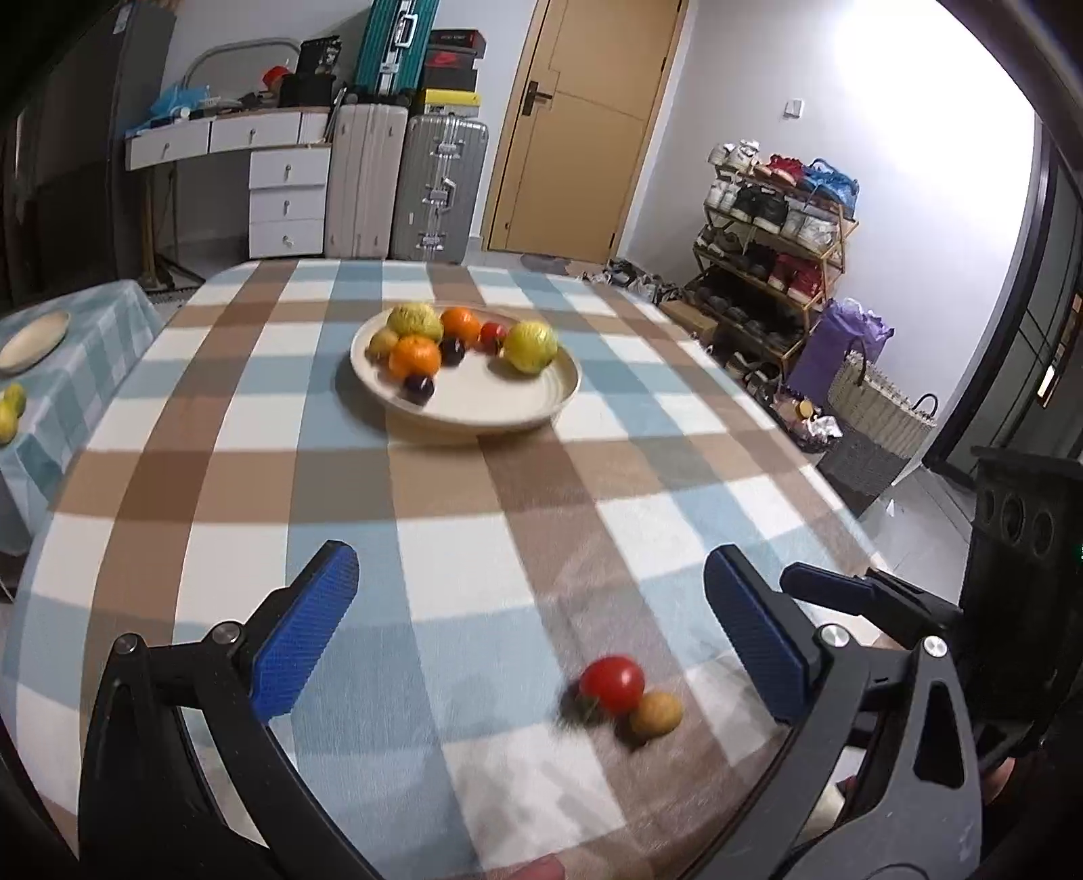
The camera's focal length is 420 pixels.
> In camera terms, the target is the beige plate at (482, 395): what left/right, up/down and forward/back move should the wrinkled yellow fruit at (532, 340) make to get there?
Left 4.1 centimeters; down 4.9 centimeters; back 1.4 centimeters.
> Is the wrinkled yellow fruit at (532, 340) less wide than 7 centimeters? Reply YES or NO.
YES.
